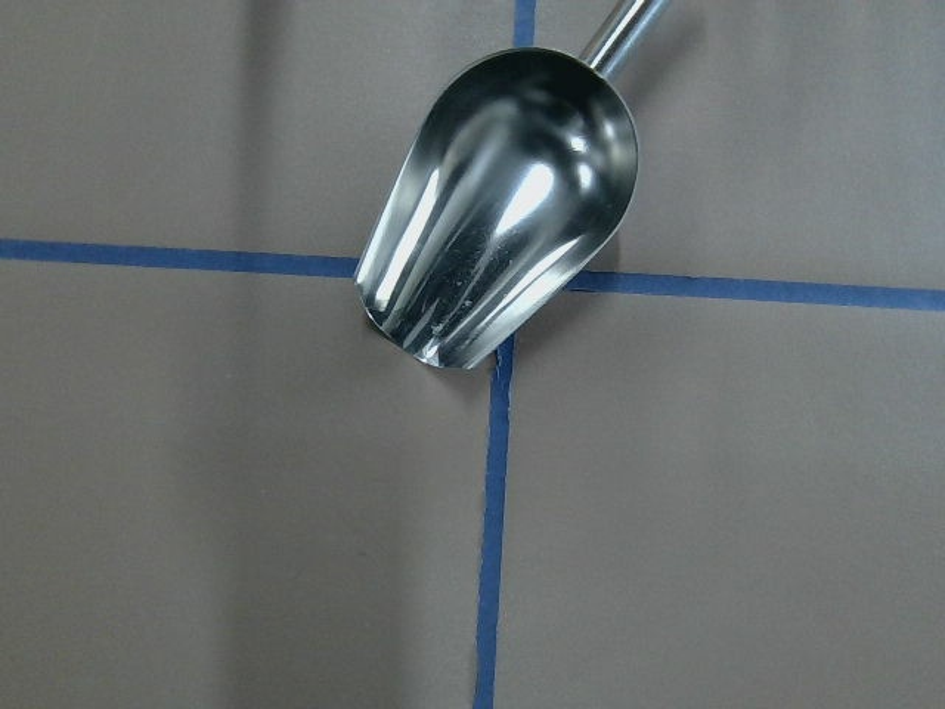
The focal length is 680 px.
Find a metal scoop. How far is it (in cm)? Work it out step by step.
Position in the image: (502, 207)
Opposite edges: (421, 126), (623, 218)
Span in pixels = √((623 - 421)² + (218 - 126)²) = 222 px
True span ≈ 9.8 cm
Distance from the camera = focal length · true span / span in pixels = 680 · 9.8 / 222 = 30.0 cm
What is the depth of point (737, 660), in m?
0.328
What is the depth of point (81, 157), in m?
0.340
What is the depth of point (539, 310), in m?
0.335
